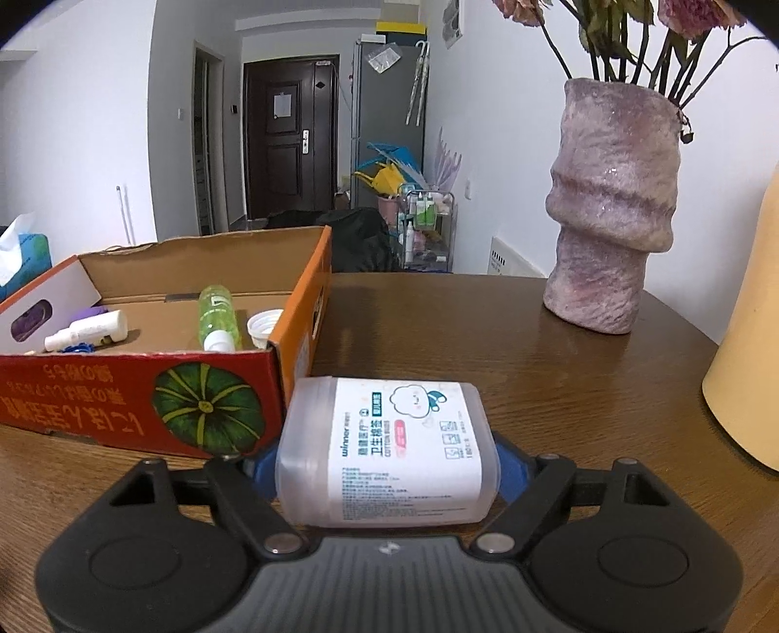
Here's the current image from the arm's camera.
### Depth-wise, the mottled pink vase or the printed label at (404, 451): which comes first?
Closer: the printed label

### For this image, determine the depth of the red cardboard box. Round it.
That's 14 cm.

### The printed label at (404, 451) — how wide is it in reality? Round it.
Maybe 5 cm.

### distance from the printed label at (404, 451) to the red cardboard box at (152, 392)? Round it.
Around 12 cm.

